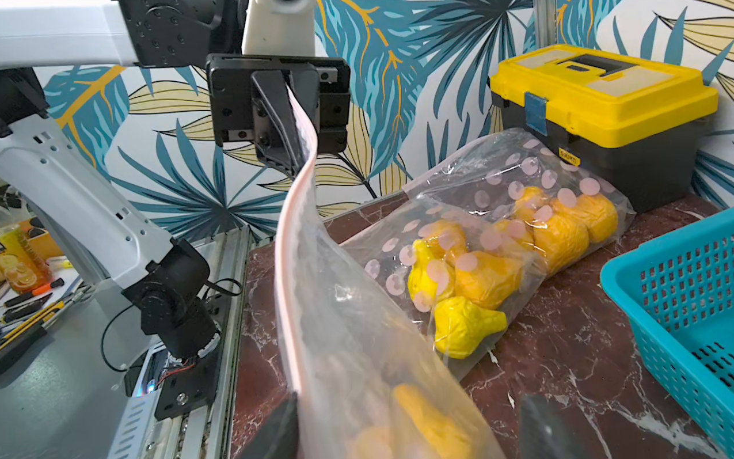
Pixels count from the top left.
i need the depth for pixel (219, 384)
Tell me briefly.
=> 0.539 m from the camera.
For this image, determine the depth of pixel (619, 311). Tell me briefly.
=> Maybe 0.437 m.
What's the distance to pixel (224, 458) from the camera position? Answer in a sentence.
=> It's about 0.458 m away.
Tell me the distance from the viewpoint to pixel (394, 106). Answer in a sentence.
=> It's 0.807 m away.
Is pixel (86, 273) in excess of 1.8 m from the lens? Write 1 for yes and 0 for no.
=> 0
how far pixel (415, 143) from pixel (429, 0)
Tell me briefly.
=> Around 0.272 m.
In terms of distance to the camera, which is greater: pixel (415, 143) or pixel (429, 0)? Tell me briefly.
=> Farther: pixel (415, 143)
